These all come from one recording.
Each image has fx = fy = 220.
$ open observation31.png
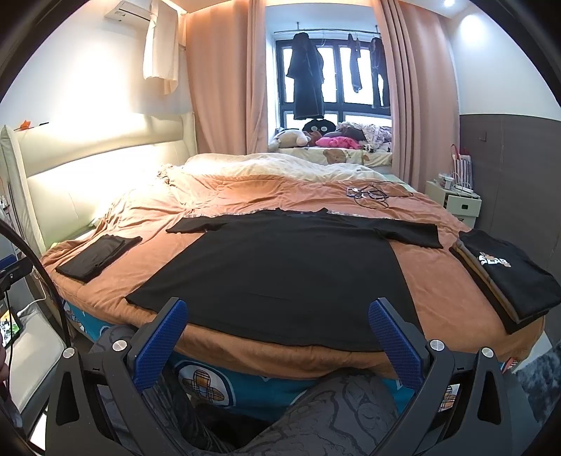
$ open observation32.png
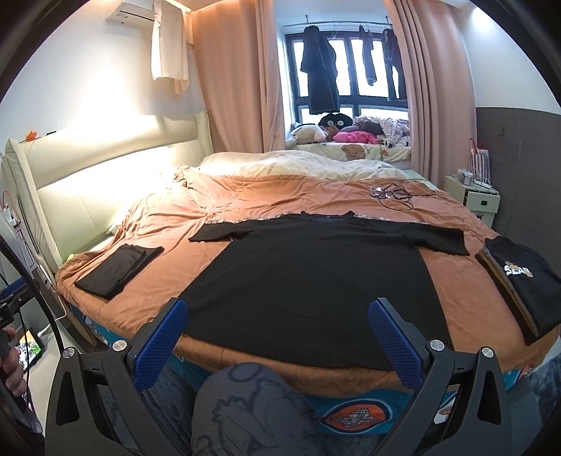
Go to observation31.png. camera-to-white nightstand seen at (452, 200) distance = 1.27 meters
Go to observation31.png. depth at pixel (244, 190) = 1.24 meters
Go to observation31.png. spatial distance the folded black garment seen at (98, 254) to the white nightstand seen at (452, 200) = 2.04 meters
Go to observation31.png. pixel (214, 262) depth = 0.53 meters
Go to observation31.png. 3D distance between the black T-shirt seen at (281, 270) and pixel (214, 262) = 0.17 meters
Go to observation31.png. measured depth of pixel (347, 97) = 2.25 meters
